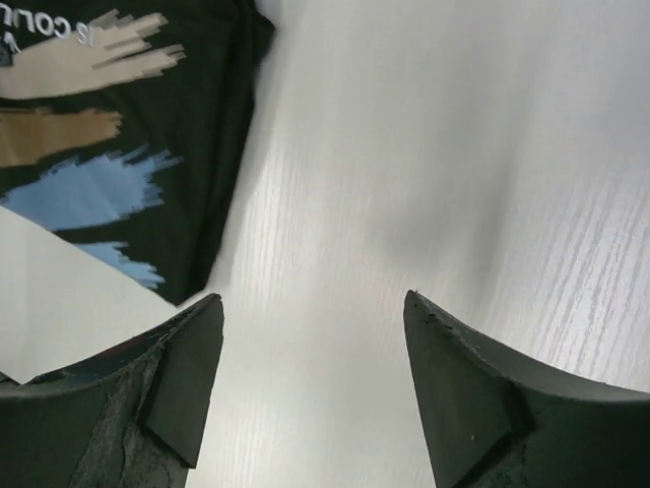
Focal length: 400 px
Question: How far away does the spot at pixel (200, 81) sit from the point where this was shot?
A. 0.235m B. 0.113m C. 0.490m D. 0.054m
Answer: A.

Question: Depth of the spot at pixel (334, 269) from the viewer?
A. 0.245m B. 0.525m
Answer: A.

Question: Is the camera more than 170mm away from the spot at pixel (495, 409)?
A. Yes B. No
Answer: B.

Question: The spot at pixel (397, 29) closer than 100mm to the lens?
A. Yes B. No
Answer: B.

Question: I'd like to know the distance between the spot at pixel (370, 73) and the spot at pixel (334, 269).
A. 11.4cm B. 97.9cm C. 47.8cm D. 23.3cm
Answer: A.

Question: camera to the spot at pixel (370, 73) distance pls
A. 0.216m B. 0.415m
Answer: A.

